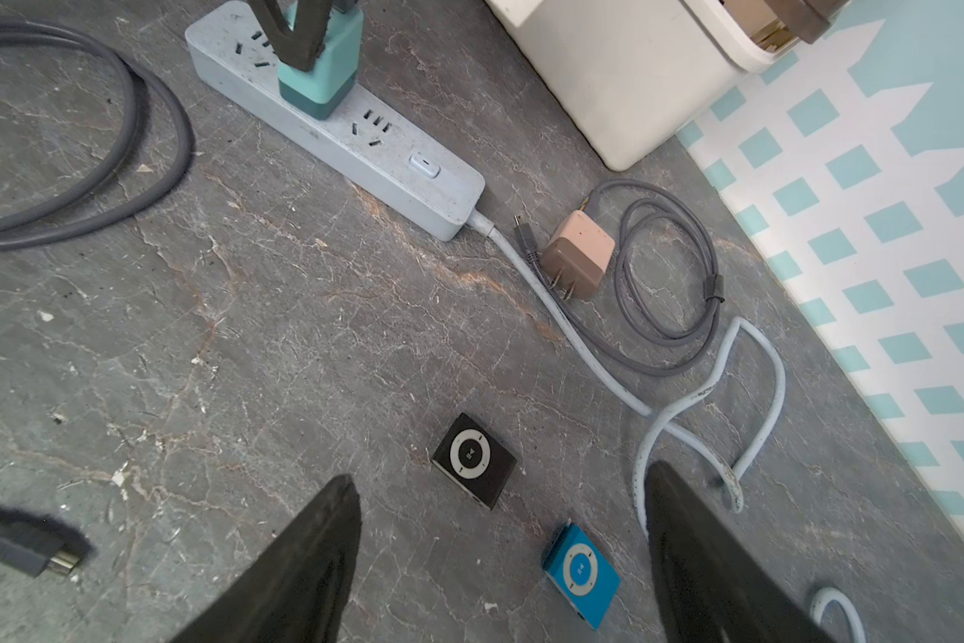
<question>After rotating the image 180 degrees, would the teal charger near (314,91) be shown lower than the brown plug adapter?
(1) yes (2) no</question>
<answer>(1) yes</answer>
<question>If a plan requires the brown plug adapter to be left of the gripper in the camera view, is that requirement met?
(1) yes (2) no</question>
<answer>(2) no</answer>
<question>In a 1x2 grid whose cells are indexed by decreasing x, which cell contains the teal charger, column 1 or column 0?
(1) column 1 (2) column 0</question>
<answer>(1) column 1</answer>
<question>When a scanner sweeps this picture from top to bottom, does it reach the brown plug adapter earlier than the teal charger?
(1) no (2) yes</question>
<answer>(1) no</answer>
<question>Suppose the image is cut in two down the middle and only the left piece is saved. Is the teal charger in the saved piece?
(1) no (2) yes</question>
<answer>(2) yes</answer>
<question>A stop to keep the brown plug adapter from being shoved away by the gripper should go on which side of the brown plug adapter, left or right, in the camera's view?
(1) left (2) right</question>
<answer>(2) right</answer>
